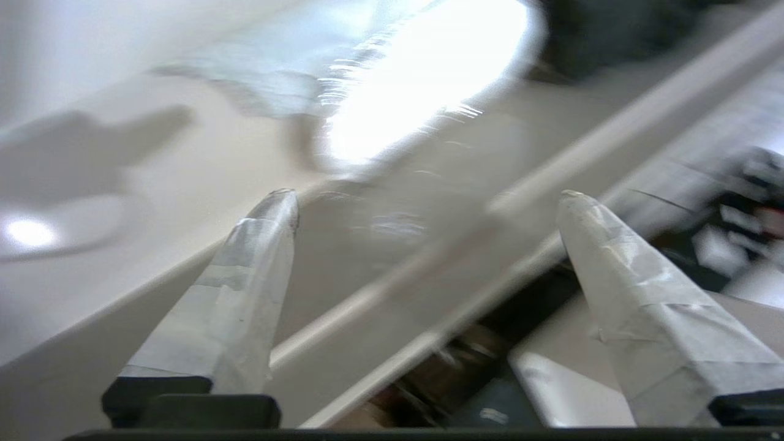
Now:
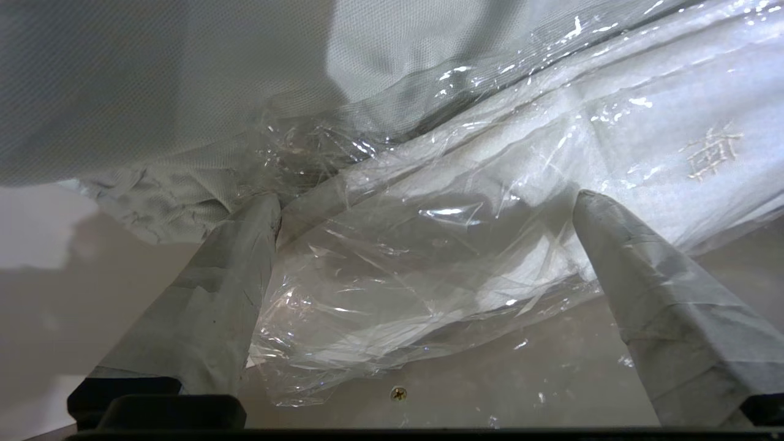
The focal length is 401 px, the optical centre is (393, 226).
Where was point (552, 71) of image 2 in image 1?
[392, 36]
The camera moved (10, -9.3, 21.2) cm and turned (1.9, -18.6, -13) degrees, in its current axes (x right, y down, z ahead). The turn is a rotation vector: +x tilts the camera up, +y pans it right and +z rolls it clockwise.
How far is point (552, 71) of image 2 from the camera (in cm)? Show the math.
Match in image 1: (392, 36)
Lens distortion: small
Without the rotation = (392, 36) rotated by (-1.9, 18.6, 13) degrees = (570, 59)
Disparity in x = 570 - 552 = 18 px
Pixels from centre = 570 - 393 = 177 px
Depth = (focal length × move right - pixels from centre × move ahead) / disparity = (401 × 10 - 177 × 21.2) / 18 = (4010 - 3752.4) / 18 = 257.6 / 18 = 14.3 cm
